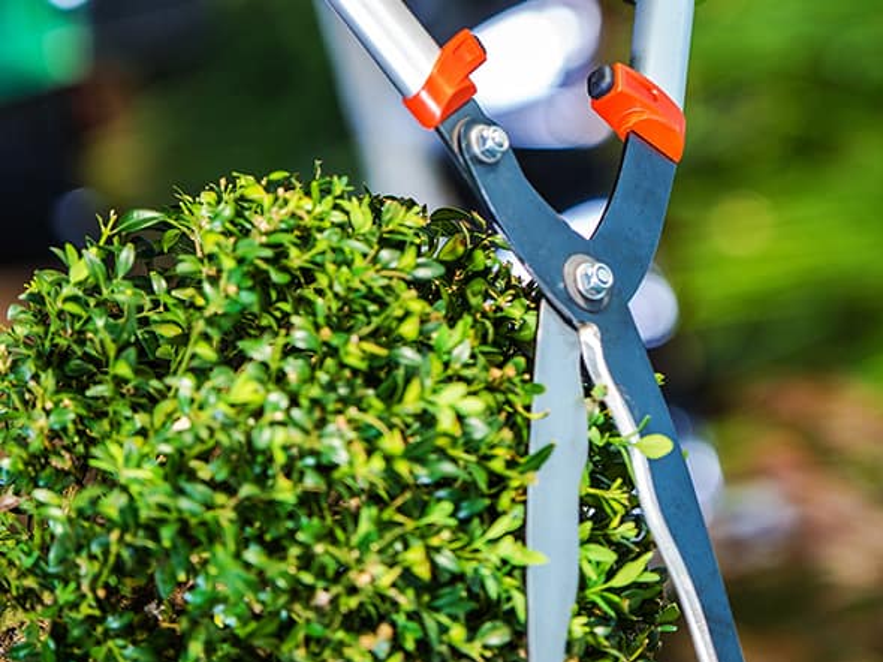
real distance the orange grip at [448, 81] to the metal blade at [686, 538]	231 millimetres
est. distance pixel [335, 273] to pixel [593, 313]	119 millimetres
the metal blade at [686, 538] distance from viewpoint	844 millimetres
